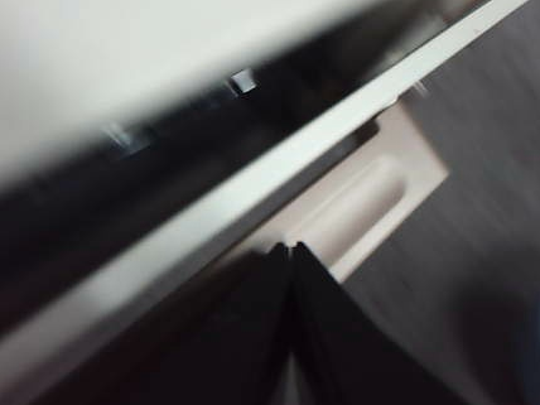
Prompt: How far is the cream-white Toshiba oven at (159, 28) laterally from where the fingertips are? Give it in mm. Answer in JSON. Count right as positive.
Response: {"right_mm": -27}

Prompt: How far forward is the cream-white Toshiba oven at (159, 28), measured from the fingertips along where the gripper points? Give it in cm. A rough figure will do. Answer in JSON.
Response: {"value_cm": 1}

